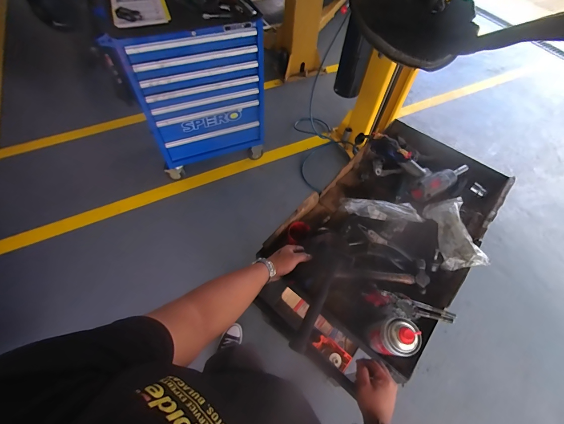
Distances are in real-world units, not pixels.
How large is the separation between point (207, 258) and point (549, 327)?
2.080 metres

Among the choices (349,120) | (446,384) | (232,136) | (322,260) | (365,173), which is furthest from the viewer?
(349,120)

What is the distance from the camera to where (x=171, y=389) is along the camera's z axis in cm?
24.8

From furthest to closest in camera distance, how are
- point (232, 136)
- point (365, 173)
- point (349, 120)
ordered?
point (349, 120) → point (232, 136) → point (365, 173)

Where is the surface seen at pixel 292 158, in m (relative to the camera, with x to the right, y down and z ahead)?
(0.083, -0.407, 2.038)

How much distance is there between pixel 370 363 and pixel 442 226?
1.501ft

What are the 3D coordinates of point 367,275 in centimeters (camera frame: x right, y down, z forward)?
(22.5, 16.7, 70.5)

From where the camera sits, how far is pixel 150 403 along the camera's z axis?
221 millimetres

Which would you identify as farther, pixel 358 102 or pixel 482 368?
pixel 358 102

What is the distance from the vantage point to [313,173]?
2037 mm

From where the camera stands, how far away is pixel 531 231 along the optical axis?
174.7 centimetres

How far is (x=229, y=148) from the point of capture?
1897 millimetres

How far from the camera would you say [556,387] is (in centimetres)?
127.5

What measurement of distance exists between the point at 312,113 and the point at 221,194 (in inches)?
38.69

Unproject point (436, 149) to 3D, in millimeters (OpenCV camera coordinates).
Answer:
(597, -240, 1038)

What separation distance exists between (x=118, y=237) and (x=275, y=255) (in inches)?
63.72

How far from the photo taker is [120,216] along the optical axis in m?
1.822

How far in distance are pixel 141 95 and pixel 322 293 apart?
1.339 meters

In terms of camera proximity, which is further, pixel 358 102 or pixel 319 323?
pixel 358 102

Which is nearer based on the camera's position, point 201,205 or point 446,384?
point 446,384

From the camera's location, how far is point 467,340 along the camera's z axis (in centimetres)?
137.8

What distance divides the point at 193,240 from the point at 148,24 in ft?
4.437

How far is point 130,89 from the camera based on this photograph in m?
1.351
